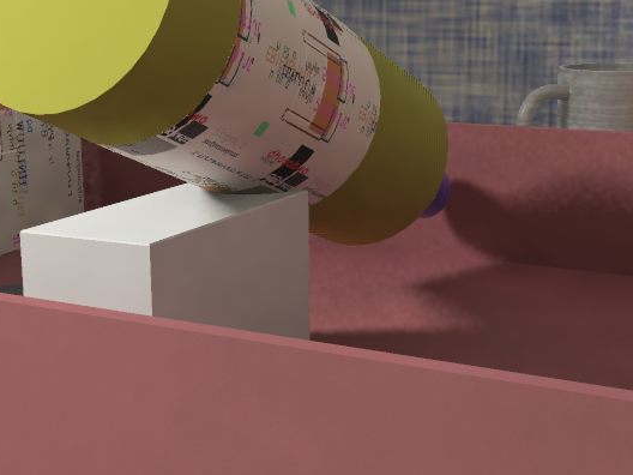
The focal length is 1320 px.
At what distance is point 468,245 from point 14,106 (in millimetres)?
340

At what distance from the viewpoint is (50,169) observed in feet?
2.503

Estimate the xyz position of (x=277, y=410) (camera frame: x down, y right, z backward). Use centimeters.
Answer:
(4.1, -0.9, -30.9)

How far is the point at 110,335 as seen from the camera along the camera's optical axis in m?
0.331

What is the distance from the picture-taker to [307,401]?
0.999 ft

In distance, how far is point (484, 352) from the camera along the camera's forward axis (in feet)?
1.783

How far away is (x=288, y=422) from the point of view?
1.012ft

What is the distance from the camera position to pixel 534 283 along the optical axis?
0.656 metres

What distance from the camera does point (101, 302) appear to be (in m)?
0.448

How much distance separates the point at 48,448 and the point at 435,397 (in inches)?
4.62

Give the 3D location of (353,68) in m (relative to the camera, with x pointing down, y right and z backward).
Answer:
(-0.067, 0.014, -0.522)

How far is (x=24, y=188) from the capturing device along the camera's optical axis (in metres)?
0.742

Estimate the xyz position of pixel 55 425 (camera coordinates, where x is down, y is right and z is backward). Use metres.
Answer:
(0.050, -0.069, -0.346)

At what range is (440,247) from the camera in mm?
720
